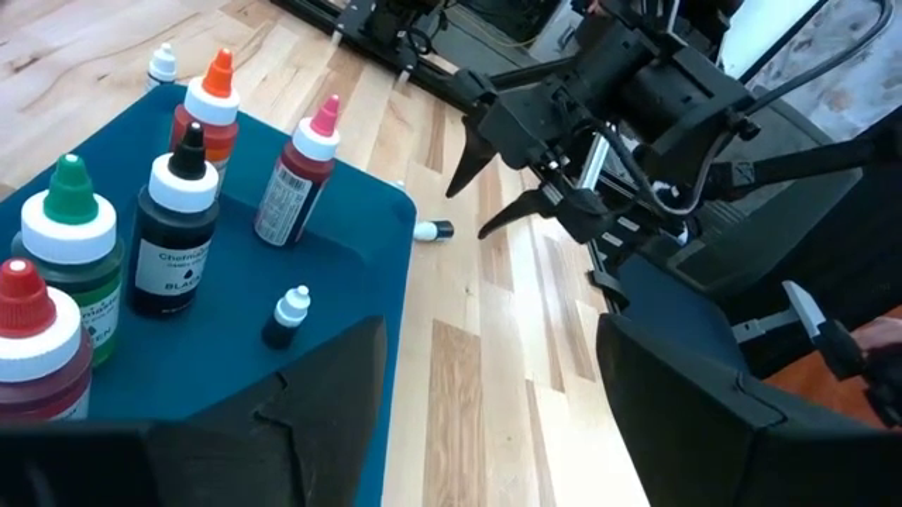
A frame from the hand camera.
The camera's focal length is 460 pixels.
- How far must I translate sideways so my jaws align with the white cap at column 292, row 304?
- 10.3 centimeters left
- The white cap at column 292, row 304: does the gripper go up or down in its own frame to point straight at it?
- Down
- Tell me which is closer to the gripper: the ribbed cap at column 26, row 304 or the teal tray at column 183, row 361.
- The ribbed cap
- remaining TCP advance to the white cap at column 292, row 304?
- 13.9 centimeters
